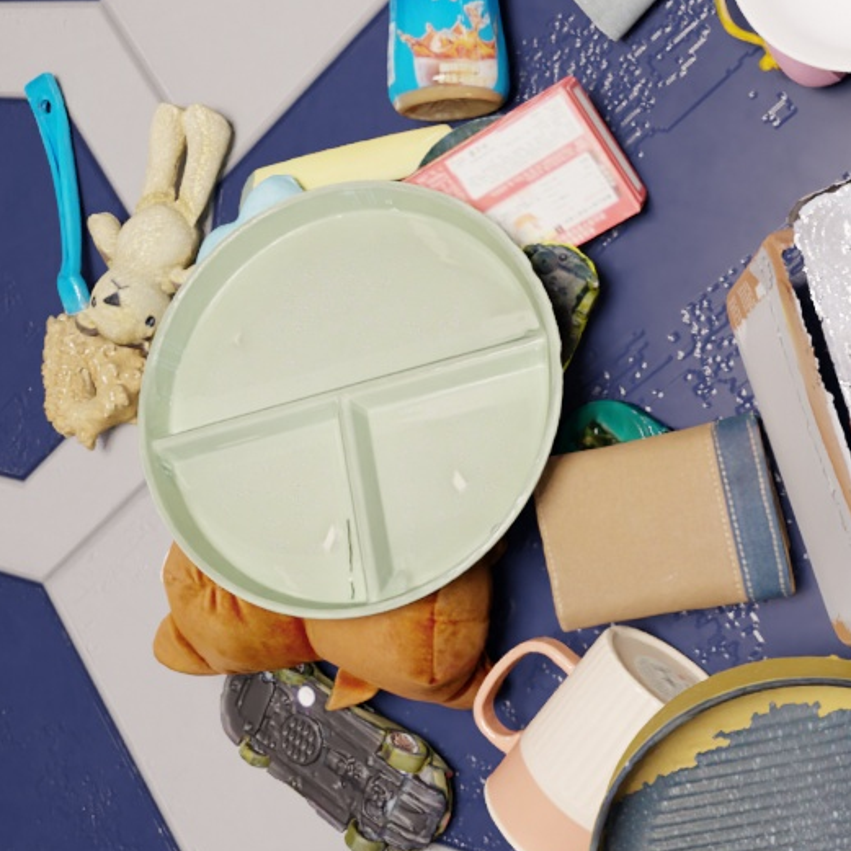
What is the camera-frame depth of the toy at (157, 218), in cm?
91.2
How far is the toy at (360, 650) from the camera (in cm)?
81.7
